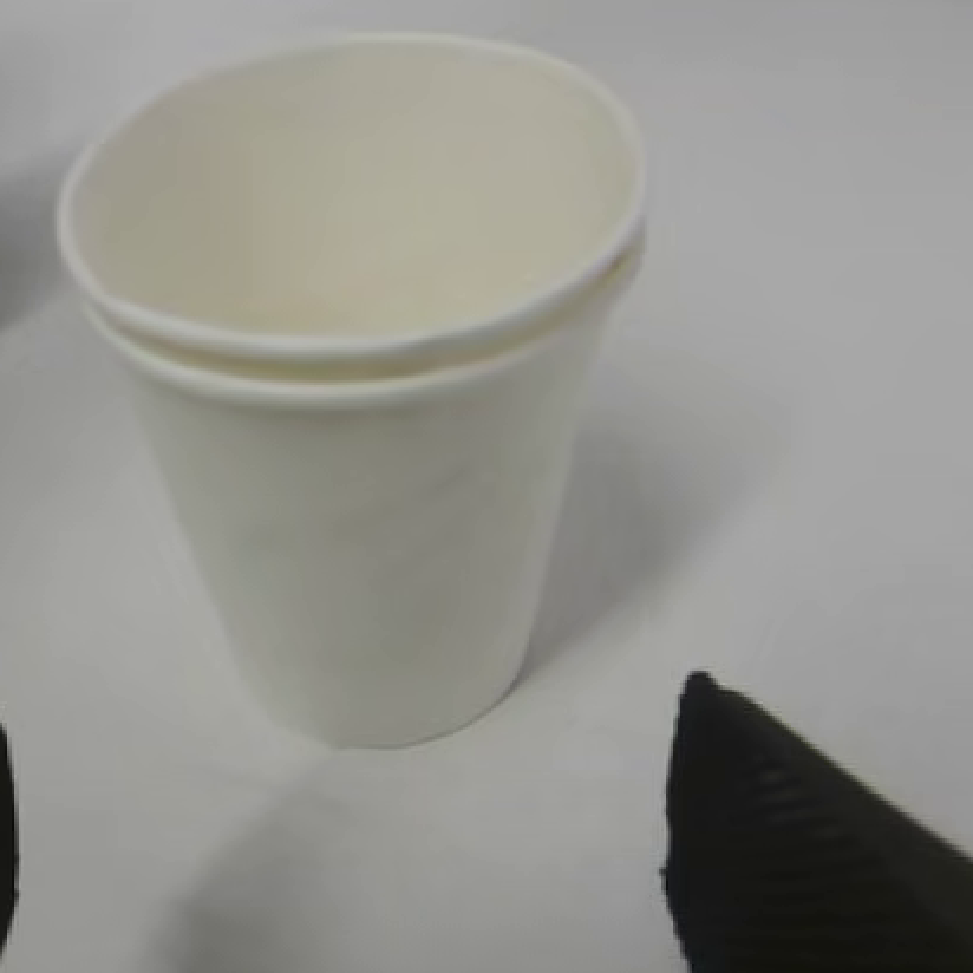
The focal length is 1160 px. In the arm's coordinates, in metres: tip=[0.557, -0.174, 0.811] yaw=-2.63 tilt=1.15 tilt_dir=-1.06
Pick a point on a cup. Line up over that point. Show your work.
Cup: at (360, 518)
Going straight down, the gripper lands at: (338, 966)
Offset right in the image ≈ 0.003 m
Offset up in the image ≈ 0.037 m
Image right, in the arm's axes = (cos(yaw), sin(yaw)) = (cos(-2.63), sin(-2.63)) = (-0.872, -0.490)
Image up, in the arm's axes = (-sin(yaw), cos(yaw)) = (0.490, -0.872)
Move = offset right × image right + offset up × image up = 0.003 × (-0.872, -0.490) + 0.037 × (0.490, -0.872) = (0.016, -0.034) m
Goal = tip + move = (0.557, -0.174) + (0.016, -0.034) = (0.573, -0.208) m
Distance to move = √(0.016² + (-0.034)²) = 0.038 m
Lined up before the move (within 0.02 m)? 0.038 ≥ 0.02, so no
